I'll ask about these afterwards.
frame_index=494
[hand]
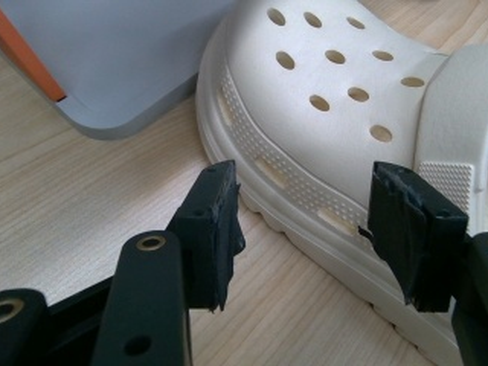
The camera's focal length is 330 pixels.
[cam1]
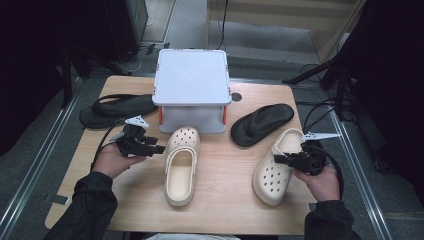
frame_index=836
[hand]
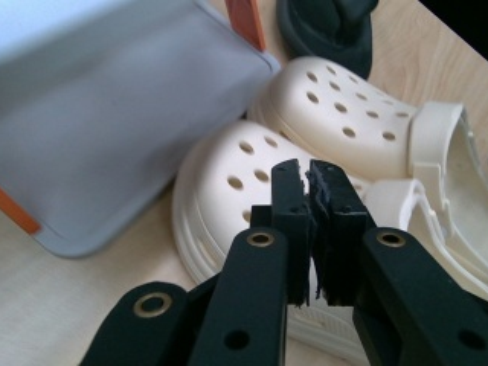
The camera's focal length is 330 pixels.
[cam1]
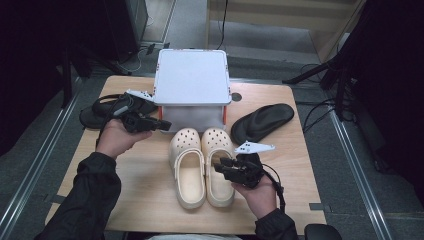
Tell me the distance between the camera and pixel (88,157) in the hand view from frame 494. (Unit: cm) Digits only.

17.7

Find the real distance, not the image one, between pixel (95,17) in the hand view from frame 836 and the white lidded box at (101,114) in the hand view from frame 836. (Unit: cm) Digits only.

9.0

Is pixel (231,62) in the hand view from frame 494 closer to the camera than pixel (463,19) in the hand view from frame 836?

Yes

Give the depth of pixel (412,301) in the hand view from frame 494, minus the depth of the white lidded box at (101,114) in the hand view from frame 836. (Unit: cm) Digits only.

-17.3

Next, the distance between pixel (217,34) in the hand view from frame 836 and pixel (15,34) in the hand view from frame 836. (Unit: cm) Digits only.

18.8

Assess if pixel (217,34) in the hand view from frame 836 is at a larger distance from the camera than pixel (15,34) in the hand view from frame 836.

Yes

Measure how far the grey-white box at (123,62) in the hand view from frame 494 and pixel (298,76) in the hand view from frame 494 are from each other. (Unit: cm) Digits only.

10.9

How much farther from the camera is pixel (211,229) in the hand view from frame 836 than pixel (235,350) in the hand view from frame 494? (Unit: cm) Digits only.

3.3

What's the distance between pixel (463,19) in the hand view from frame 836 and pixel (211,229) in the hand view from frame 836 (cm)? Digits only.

58.8

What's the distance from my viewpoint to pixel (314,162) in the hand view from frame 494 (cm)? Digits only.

13.3

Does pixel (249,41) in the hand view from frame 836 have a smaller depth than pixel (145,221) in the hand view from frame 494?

No

